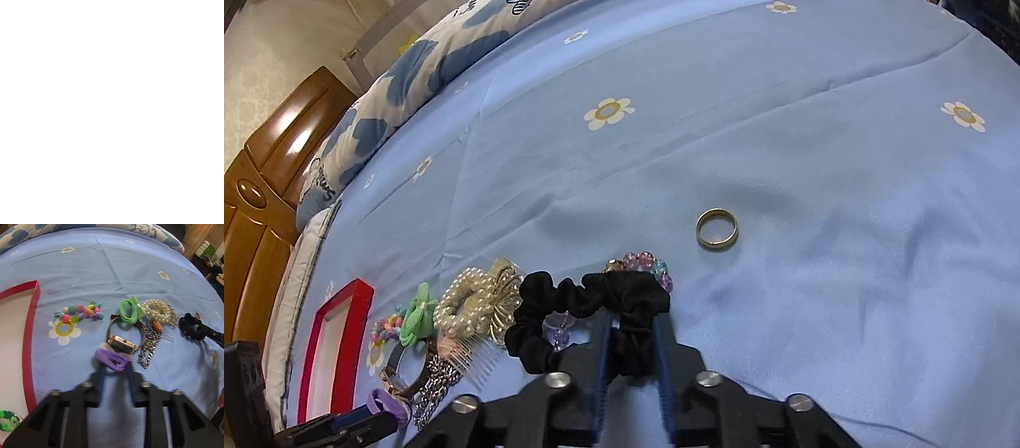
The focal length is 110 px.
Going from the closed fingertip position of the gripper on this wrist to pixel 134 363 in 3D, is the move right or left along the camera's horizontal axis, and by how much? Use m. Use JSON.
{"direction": "right", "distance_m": 0.025}

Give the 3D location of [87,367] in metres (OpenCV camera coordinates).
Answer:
(-0.030, 0.038, 0.124)

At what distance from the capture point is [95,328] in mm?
150

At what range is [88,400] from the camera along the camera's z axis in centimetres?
6.4

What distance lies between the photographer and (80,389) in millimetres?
72

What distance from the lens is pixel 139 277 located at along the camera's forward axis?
234mm

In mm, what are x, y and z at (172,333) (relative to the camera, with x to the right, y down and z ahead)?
(115, -6, 179)

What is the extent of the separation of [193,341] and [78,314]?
23.7cm

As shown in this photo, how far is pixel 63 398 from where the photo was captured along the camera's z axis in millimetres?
63

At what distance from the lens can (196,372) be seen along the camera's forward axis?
0.486 ft

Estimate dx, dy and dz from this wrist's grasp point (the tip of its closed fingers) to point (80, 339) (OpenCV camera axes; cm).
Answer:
(-4.6, -3.2, 0.8)

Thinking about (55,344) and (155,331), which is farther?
(155,331)

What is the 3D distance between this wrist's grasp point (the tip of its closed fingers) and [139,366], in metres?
0.04

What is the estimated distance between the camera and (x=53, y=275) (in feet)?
0.60

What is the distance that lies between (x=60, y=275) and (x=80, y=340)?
0.16 metres

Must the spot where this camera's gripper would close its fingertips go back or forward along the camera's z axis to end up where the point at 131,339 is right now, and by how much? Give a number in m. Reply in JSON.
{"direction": "forward", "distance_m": 0.025}

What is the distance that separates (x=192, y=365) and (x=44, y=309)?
28.3cm

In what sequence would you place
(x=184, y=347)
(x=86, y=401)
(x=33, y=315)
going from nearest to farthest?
1. (x=86, y=401)
2. (x=33, y=315)
3. (x=184, y=347)

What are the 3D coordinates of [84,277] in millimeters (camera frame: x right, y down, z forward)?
(-57, -120, 192)

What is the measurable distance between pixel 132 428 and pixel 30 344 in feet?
0.57

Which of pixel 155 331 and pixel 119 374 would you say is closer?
pixel 119 374

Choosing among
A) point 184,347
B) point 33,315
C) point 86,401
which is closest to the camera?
point 86,401

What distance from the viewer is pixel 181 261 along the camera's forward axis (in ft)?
1.58

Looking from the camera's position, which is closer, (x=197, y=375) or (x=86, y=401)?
(x=86, y=401)

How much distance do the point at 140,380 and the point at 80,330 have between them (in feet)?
0.33

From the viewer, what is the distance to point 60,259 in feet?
0.69

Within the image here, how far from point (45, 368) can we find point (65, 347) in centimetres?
4.0
